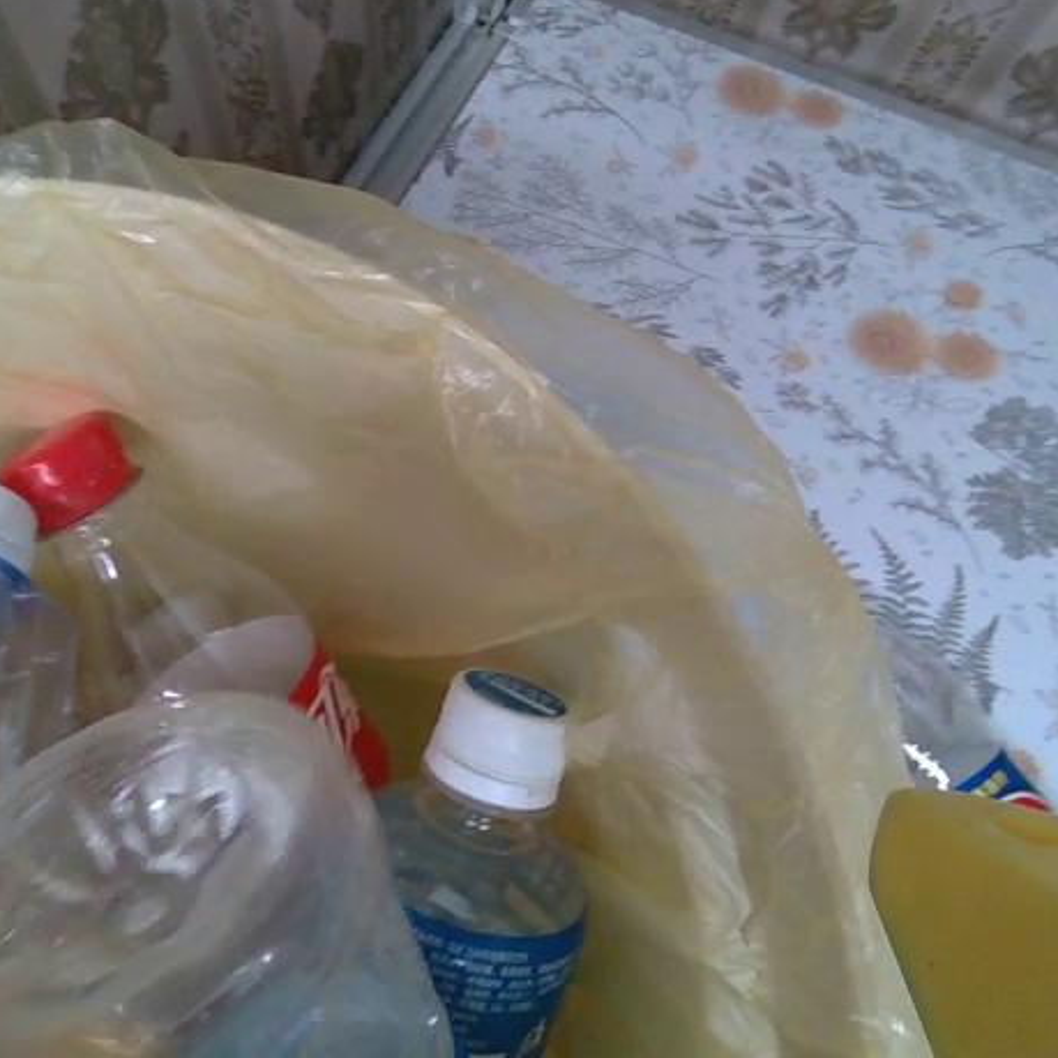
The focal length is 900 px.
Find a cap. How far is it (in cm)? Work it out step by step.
Pixel: (499, 745)
Edge pixels: (438, 719), (563, 761)
Size in pixels = sqrt((563 - 438)^2 + (761 - 719)^2) = 132 px
Real size: about 2.9 cm
Distance = focal length * real size / size in pixels = 900 * 2.9 / 132 = 19.8 cm
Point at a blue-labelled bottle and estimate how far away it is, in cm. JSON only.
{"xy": [487, 883], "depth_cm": 18.6}
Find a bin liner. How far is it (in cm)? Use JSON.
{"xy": [478, 471], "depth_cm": 16.1}
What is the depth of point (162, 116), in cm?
39.0
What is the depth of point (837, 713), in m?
0.121
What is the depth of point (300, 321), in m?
0.163
